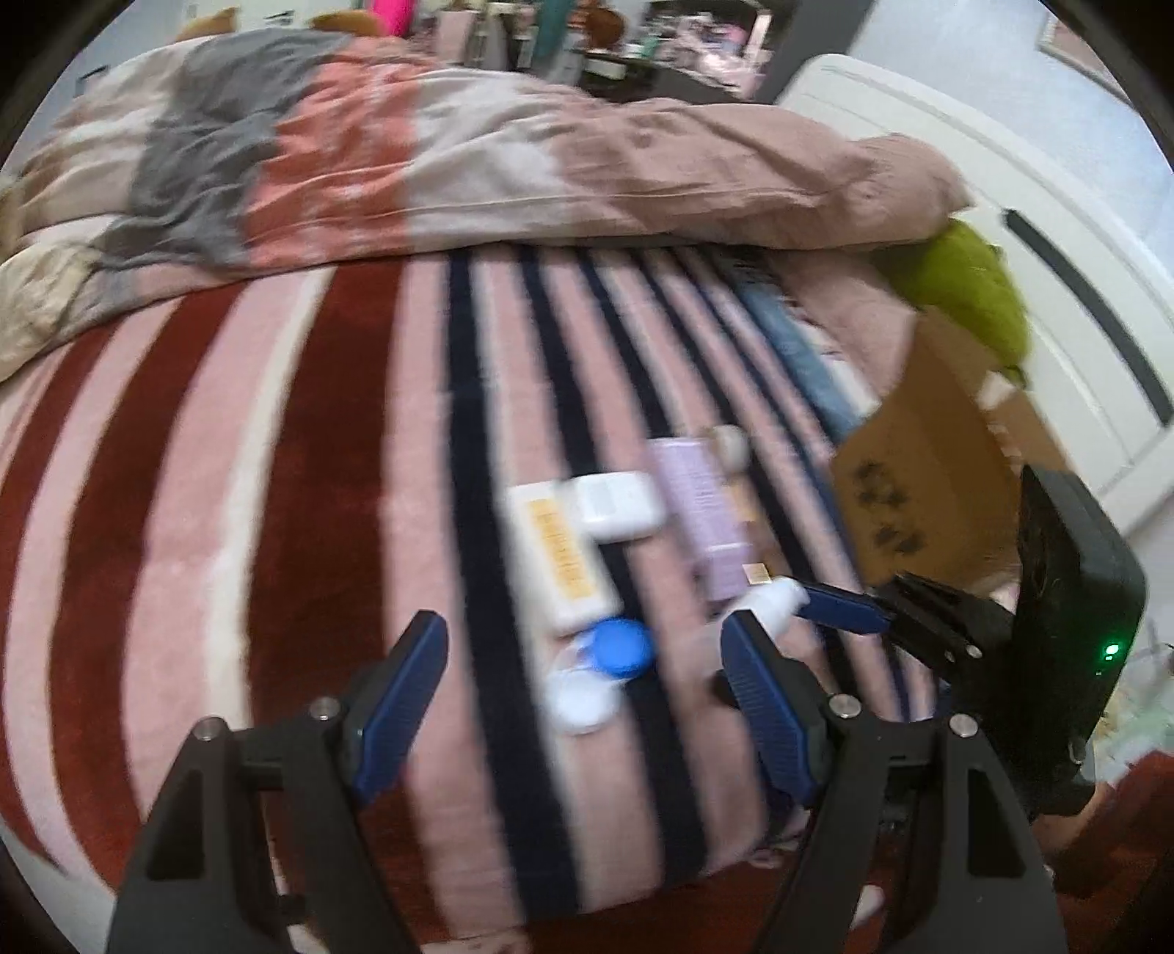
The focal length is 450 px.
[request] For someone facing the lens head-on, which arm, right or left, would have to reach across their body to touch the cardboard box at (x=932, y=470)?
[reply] right
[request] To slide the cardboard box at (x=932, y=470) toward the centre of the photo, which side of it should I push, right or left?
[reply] right
